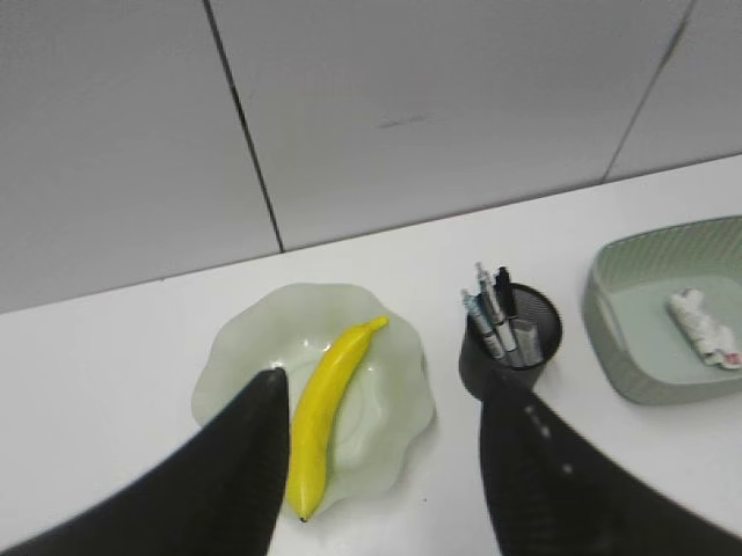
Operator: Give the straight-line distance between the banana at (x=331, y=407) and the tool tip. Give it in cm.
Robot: 41.5 centimetres
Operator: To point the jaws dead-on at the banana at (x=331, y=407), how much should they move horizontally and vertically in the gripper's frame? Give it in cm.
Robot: 4.2 centimetres left, then 24.0 centimetres down
